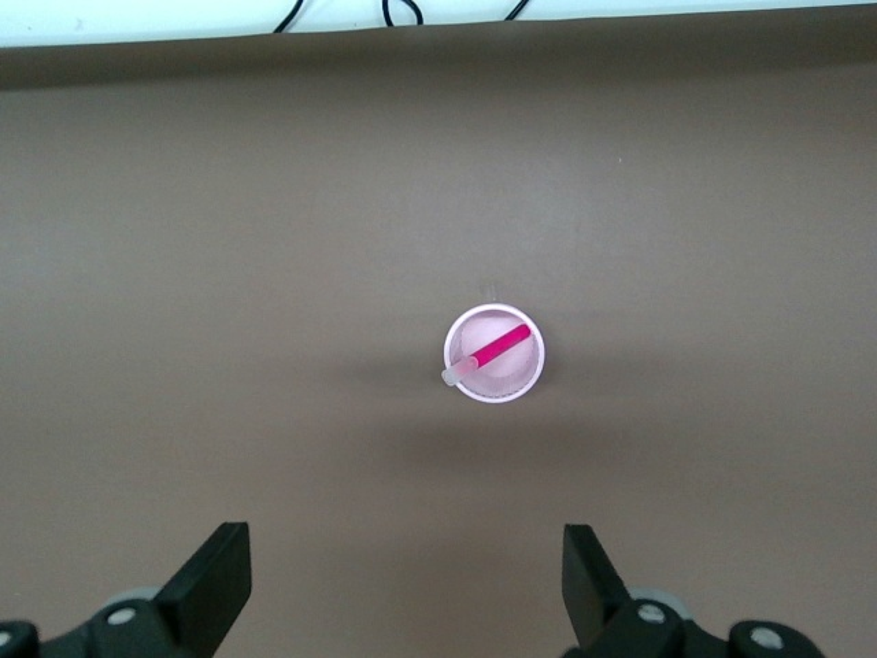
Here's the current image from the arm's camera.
**What's the horizontal offset of the pink cup at pixel (529, 379) from the tool tip in this view, in mm?**
Looks like 90 millimeters right.

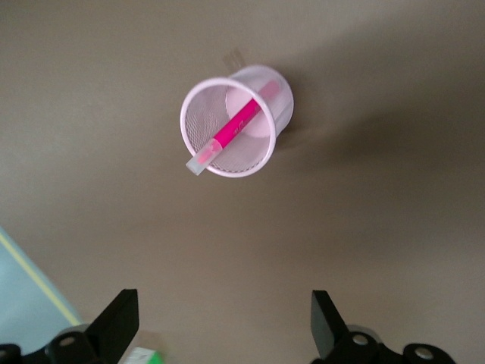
**What's the horizontal offset of the pink cup at pixel (282, 106) from the tool tip in this view, in mm?**
Looks like 45 millimeters right.

